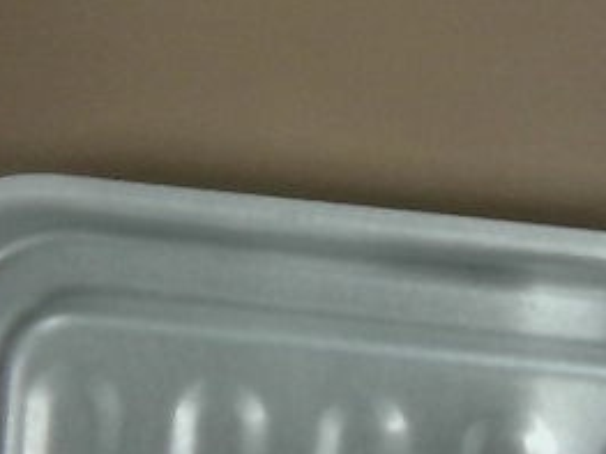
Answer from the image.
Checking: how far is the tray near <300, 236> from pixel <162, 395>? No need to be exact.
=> That's roughly 3 cm.
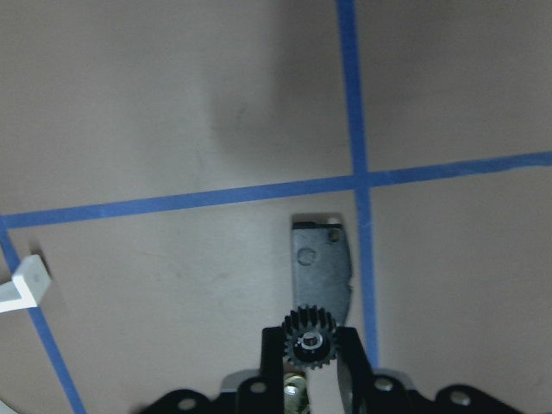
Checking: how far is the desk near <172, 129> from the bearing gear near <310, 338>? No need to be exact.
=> That's roughly 15 cm.
